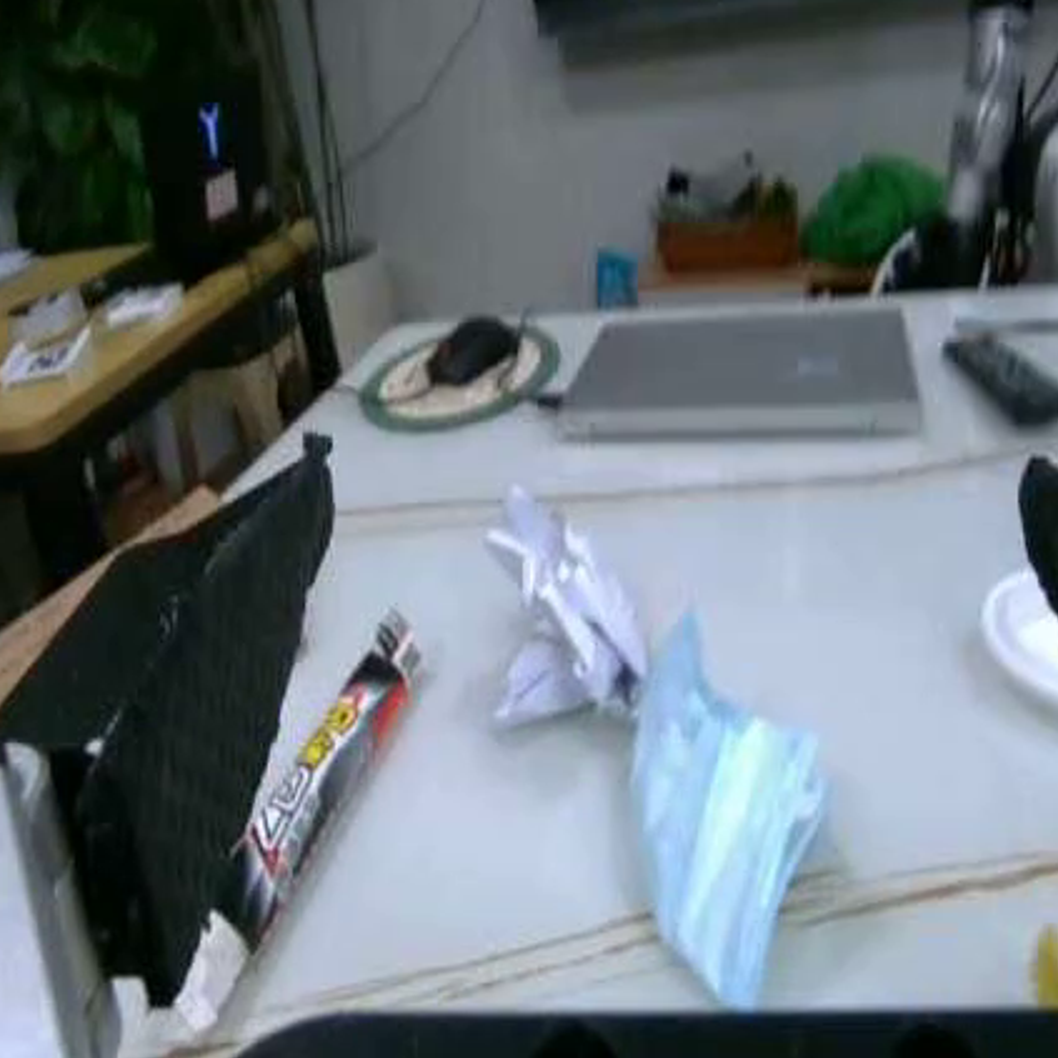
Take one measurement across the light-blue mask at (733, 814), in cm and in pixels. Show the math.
Physical size ≈ 8.2 cm
Opposite edges: (634, 800), (815, 826)
Size in pixels = √((815 - 634)² + (826 - 800)²) = 183 px
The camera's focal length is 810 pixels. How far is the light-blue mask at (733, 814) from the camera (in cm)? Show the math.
Depth = focal length × physical size / size in pixels = 810 × 8.2 / 183 = 36.3 cm
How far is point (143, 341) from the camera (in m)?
1.286
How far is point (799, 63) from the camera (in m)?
2.339
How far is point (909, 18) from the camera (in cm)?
222.9
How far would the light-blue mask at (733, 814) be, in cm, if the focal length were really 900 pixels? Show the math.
Depth = focal length × physical size / size in pixels = 900 × 8.2 / 183 = 40.3 cm
